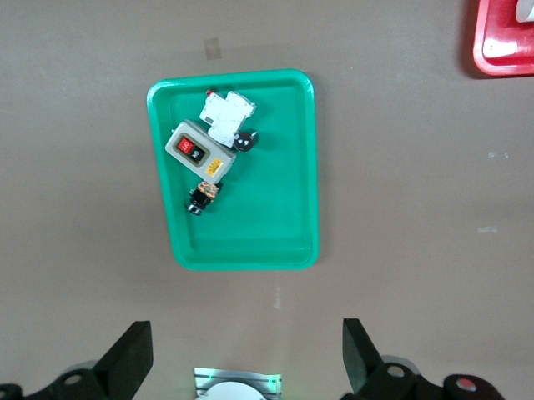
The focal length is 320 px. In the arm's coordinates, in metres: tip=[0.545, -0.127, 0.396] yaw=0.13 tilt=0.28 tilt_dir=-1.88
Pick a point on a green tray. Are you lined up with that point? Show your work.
Green tray: at (284, 166)
Going straight down, the gripper lands at: (291, 161)
Error right in the picture ≈ -0.013 m
Error up in the picture ≈ -0.007 m
Picture right, in the arm's axes = (cos(yaw), sin(yaw)) = (cos(0.13), sin(0.13)) = (0.992, 0.130)
Picture up, in the arm's axes = (-sin(yaw), cos(yaw)) = (-0.130, 0.992)
Move = error right × picture right + error up × picture up = -0.013 × (0.992, 0.130) + (-0.007) × (-0.130, 0.992) = (-0.012, -0.009) m
Goal = tip + move = (0.545, -0.127) + (-0.012, -0.009) = (0.533, -0.136) m
Distance to move = √((-0.012)² + (-0.009)²) = 0.015 m
Lined up (within 0.02 m)? 0.015 < 0.02, so yes
